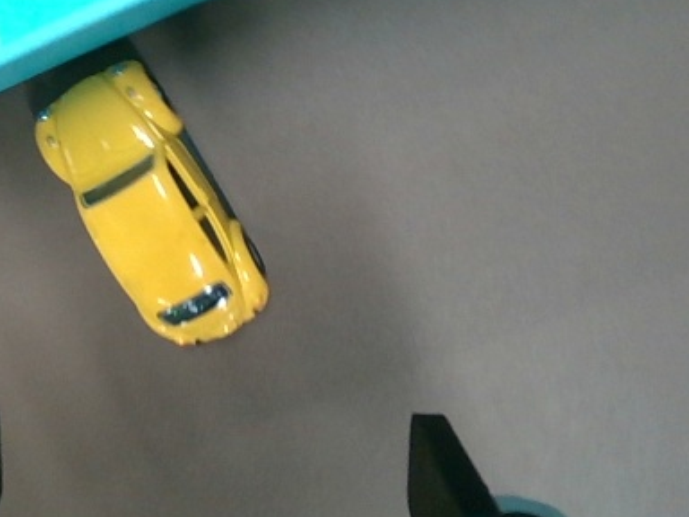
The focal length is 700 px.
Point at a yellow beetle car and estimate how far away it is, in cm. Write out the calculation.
Position in the image: (162, 225)
Edges: (79, 83), (228, 333)
Size in pixels = √((228 − 79)² + (333 − 83)²) = 291 px
Real size ≈ 10.3 cm
Depth = focal length × real size / size in pixels = 700 × 10.3 / 291 = 24.8 cm
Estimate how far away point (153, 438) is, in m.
0.281
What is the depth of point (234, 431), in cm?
27.8
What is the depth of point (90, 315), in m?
0.274
